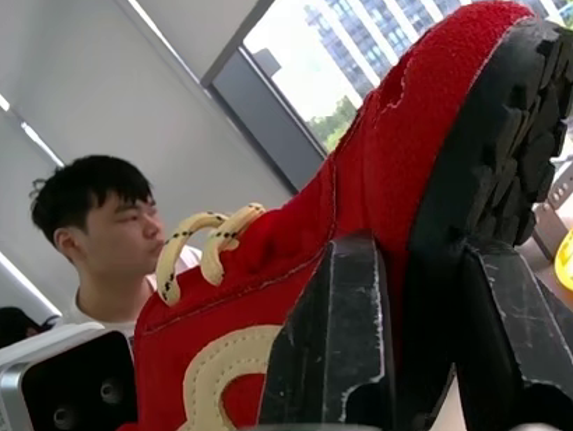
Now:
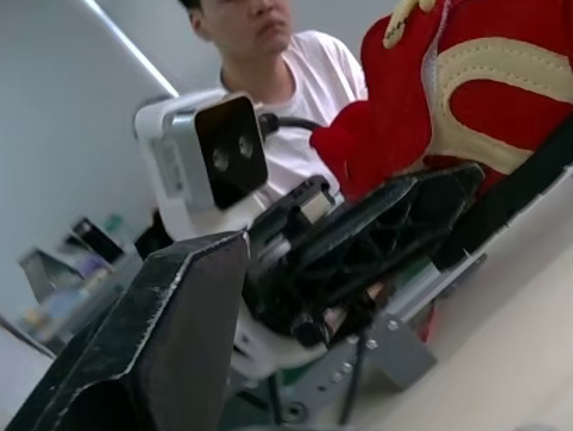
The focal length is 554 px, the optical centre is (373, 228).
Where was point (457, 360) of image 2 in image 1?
out of view
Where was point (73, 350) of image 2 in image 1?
on the gripper
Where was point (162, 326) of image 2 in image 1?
on the gripper
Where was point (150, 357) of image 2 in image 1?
on the gripper
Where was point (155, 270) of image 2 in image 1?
on the gripper
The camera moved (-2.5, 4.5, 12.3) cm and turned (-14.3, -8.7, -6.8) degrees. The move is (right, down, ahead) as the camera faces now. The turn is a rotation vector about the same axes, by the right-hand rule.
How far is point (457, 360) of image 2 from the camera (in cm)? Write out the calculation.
Same point in image 1: out of view, so can't triangulate
Estimated depth ≈ 44.7 cm
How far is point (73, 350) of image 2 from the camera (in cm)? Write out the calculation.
Same point in image 1: it moves with the camera, so can't triangulate
Estimated depth ≈ 6.2 cm
